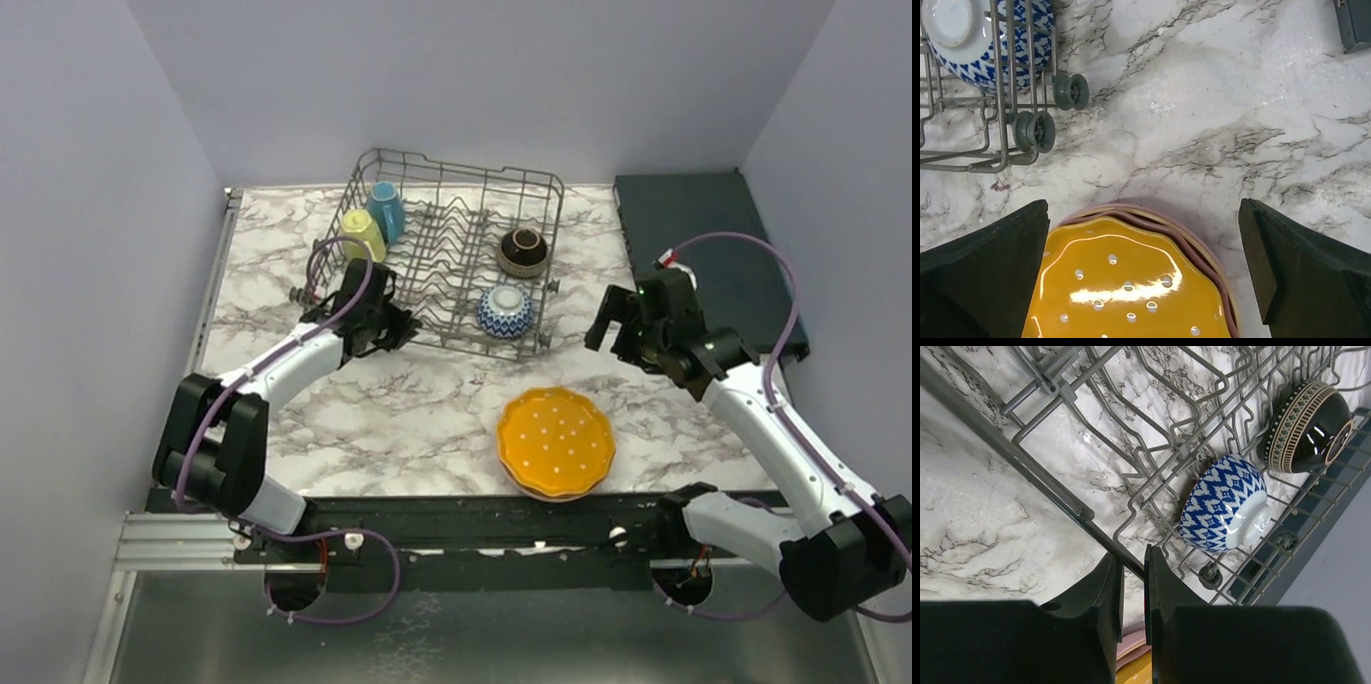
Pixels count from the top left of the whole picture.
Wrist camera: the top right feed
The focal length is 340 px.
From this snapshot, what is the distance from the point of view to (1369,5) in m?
0.194

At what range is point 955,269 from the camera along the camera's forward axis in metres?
0.084

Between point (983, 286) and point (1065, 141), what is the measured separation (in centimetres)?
24.1

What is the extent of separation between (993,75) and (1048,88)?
2.10 inches

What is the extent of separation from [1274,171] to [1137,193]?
12.2 cm

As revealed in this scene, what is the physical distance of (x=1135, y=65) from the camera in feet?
0.960

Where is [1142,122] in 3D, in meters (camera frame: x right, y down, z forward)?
(-0.002, -0.041, 0.300)

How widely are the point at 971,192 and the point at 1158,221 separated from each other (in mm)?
228

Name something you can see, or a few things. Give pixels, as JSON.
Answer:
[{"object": "pink plate", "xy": [1220, 266]}]

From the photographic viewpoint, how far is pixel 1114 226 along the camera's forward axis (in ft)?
0.886

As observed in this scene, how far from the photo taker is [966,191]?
378mm

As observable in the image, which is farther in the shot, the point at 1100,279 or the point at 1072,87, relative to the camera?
the point at 1100,279

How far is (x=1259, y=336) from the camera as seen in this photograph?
302 millimetres

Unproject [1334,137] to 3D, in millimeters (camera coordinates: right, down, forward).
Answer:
(146, -25, 253)

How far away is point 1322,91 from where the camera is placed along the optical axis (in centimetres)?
25.0

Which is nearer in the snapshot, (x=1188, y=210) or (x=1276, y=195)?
(x=1276, y=195)

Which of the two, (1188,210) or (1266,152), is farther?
(1188,210)

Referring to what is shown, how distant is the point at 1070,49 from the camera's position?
12.15 inches
